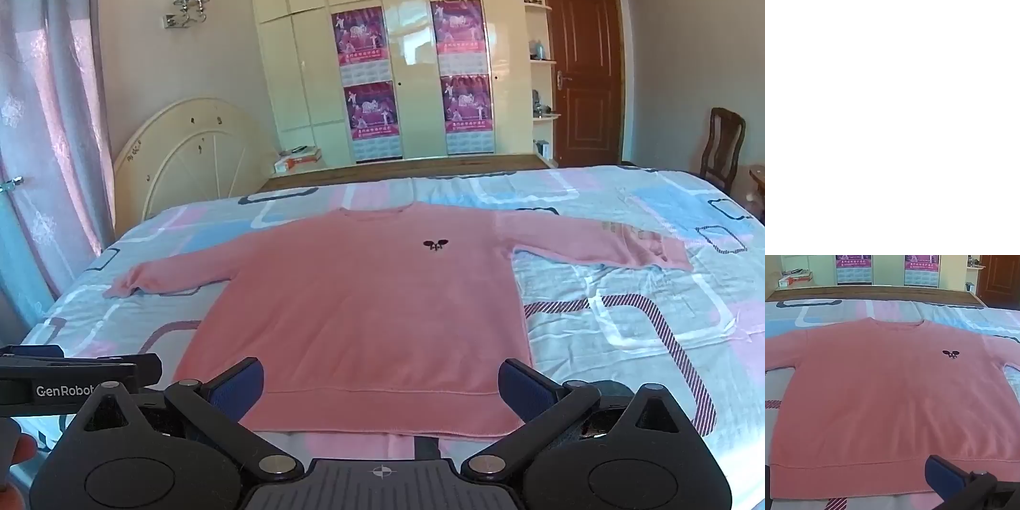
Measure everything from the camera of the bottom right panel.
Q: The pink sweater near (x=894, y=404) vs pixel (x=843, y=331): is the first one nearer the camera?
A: Yes.
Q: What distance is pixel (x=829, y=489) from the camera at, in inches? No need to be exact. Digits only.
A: 13
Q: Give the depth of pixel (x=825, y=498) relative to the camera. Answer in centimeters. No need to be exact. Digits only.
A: 32
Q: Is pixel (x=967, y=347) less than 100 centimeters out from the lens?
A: Yes.
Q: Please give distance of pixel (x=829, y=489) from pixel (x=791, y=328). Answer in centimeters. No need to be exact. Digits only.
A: 55
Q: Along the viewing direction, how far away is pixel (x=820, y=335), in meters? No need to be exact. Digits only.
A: 0.68
